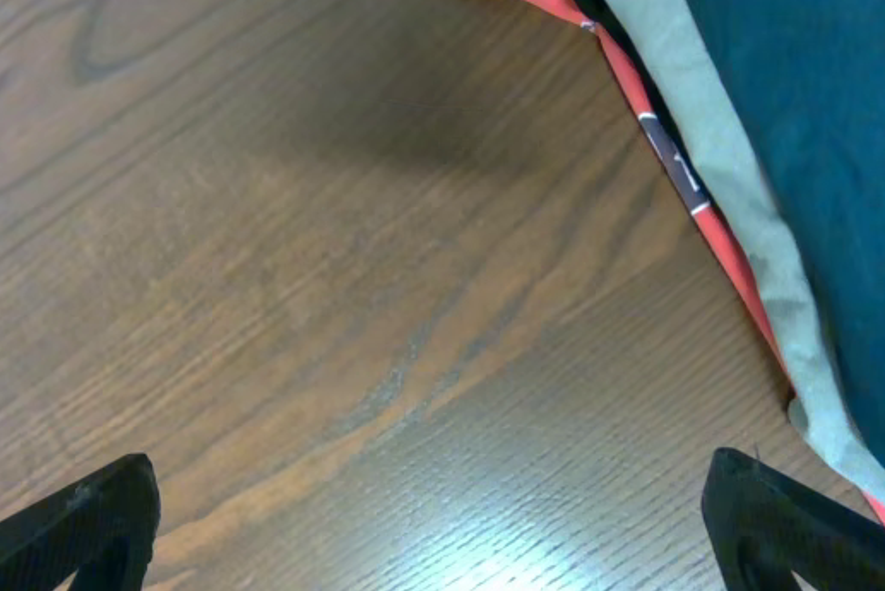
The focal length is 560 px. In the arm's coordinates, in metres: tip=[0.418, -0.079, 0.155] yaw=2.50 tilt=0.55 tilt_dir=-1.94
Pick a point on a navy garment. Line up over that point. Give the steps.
Navy garment: at (848, 62)
Spot straight below the gripper: (484, 403)
Offset right in the image ≈ 0.128 m
Offset up in the image ≈ 0.124 m
Image right, in the arm's axes = (cos(yaw), sin(yaw)) = (cos(2.50), sin(2.50)) = (-0.801, 0.598)
Image up, in the arm's axes = (-sin(yaw), cos(yaw)) = (-0.598, -0.801)
Move = offset right · image right + offset up · image up = 0.128 · (-0.801, 0.598) + 0.124 · (-0.598, -0.801) = (-0.177, -0.023) m
Target = tip + move = (0.418, -0.079) + (-0.177, -0.023) = (0.241, -0.102) m
Distance to move = √((-0.177)² + (-0.023)²) = 0.178 m
Lined up before moving (within 0.02 m)? 0.178 ≥ 0.02, so no
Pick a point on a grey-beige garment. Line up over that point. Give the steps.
Grey-beige garment: at (677, 47)
Spot straight below the gripper: (484, 403)
Offset right in the image ≈ 0.074 m
Offset up in the image ≈ 0.138 m
Image right, in the arm's axes = (cos(yaw), sin(yaw)) = (cos(2.50), sin(2.50)) = (-0.801, 0.598)
Image up, in the arm's axes = (-sin(yaw), cos(yaw)) = (-0.598, -0.801)
Move = offset right · image right + offset up · image up = 0.074 · (-0.801, 0.598) + 0.138 · (-0.598, -0.801) = (-0.142, -0.066) m
Target = tip + move = (0.418, -0.079) + (-0.142, -0.066) = (0.276, -0.145) m
Distance to move = √((-0.142)² + (-0.066)²) = 0.157 m
Lined up before moving (within 0.02 m)? 0.157 ≥ 0.02, so no
